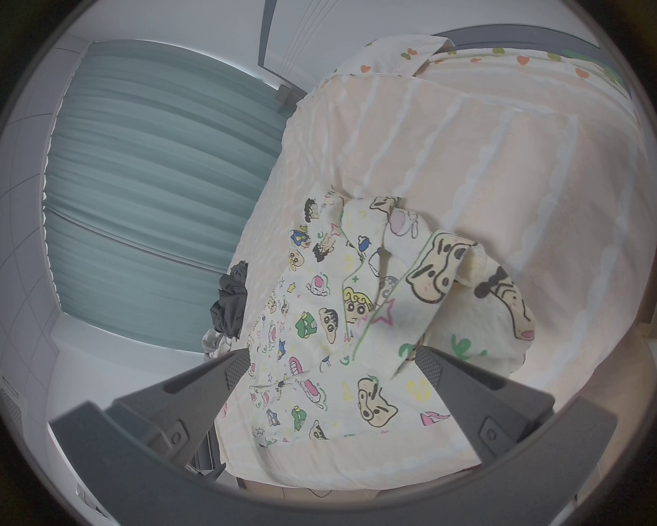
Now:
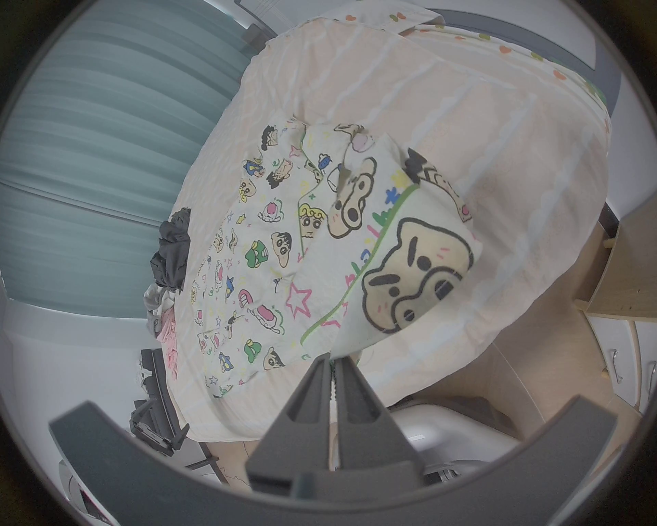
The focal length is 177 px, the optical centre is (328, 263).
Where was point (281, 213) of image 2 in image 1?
[328, 289]
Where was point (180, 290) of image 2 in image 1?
[236, 338]
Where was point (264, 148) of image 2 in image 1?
[307, 220]
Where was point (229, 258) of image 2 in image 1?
[282, 321]
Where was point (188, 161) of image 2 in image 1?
[243, 215]
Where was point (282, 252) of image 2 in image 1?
[330, 329]
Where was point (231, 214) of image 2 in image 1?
[282, 281]
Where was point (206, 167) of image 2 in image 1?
[260, 225]
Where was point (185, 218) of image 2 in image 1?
[242, 272]
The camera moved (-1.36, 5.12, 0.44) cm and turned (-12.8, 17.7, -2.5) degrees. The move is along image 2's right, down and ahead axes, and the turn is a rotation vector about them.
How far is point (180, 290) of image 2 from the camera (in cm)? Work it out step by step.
Same point in image 1: (236, 338)
Lens distortion: too large to triangulate
Estimated depth ≈ 57.3 cm
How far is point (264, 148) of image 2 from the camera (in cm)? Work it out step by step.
Same point in image 1: (307, 220)
Lens distortion: too large to triangulate
Estimated depth ≈ 26.7 cm
